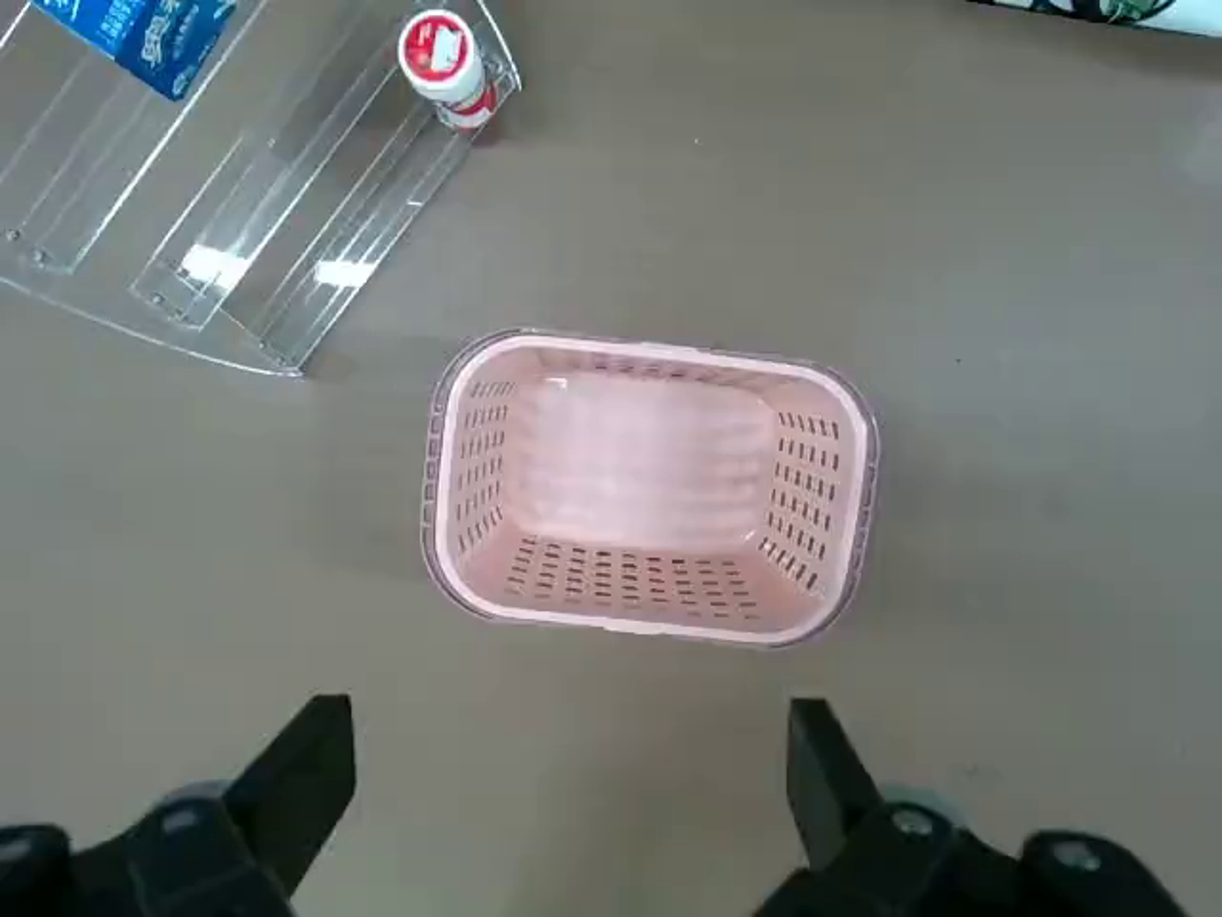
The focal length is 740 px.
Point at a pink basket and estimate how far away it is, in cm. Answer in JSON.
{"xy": [638, 488], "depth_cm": 66.6}
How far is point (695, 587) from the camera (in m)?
0.597
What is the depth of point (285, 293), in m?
0.639
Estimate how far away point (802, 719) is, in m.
0.131
